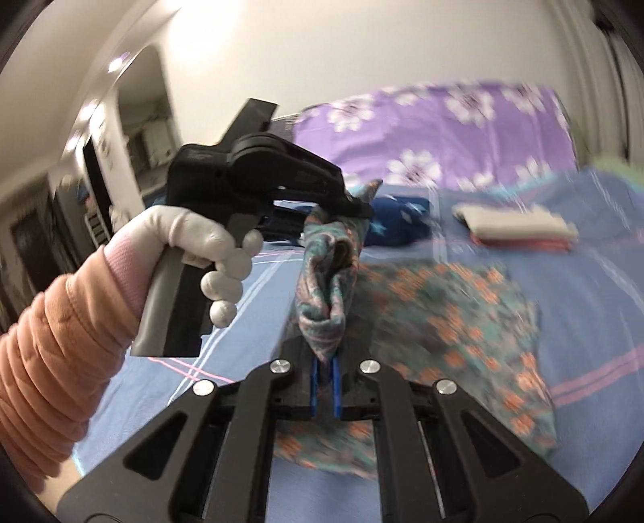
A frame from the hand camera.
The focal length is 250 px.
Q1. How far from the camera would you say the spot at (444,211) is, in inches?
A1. The camera is 24.5 in from the spot at (444,211).

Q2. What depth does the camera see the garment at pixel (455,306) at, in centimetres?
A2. About 26.7 cm from the camera.

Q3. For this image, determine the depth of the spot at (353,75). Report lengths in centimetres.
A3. Approximately 107.1 cm.

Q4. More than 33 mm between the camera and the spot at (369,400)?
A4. yes

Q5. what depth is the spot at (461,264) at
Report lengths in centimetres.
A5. It's 33.2 cm away.

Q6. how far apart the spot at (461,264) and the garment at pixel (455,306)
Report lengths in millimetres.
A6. The distance is about 93 mm.

